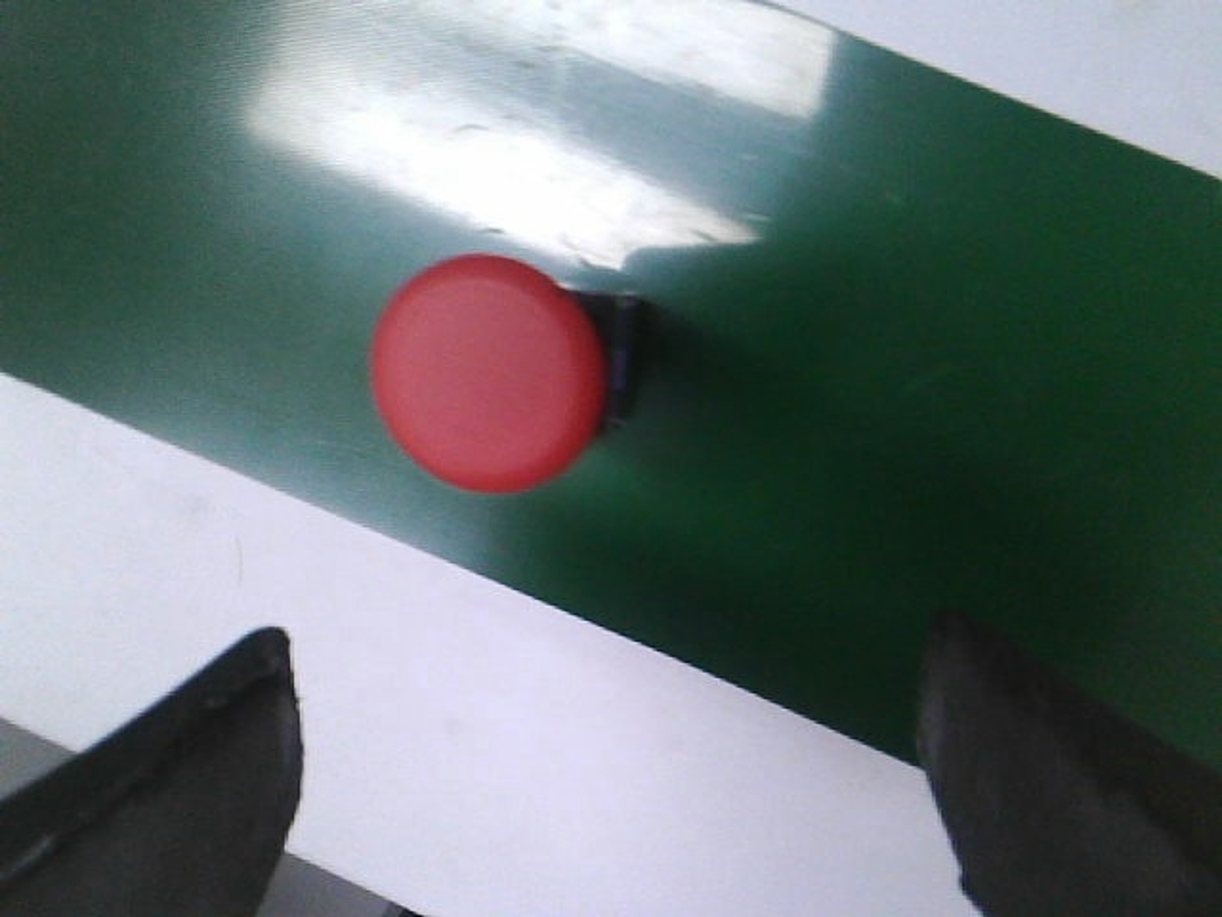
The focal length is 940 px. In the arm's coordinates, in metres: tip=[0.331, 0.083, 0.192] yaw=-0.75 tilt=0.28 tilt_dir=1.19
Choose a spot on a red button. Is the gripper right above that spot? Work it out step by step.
Red button: at (489, 367)
Spot straight below the gripper: (671, 522)
Error right in the image ~ -0.020 m
Error up in the image ~ 0.040 m
Image right, in the arm's axes = (cos(yaw), sin(yaw)) = (cos(-0.75), sin(-0.75)) = (0.732, -0.682)
Image up, in the arm's axes = (-sin(yaw), cos(yaw)) = (0.682, 0.732)
Move = error right * image right + error up * image up = -0.020 * (0.732, -0.682) + 0.040 * (0.682, 0.732) = (0.013, 0.043) m
Goal = tip + move = (0.331, 0.083) + (0.013, 0.043) = (0.344, 0.126) m
Distance to move = sqrt(0.013**2 + 0.043**2) = 0.045 m
Lined up (within 0.02 m)? 0.045 >= 0.02, so no
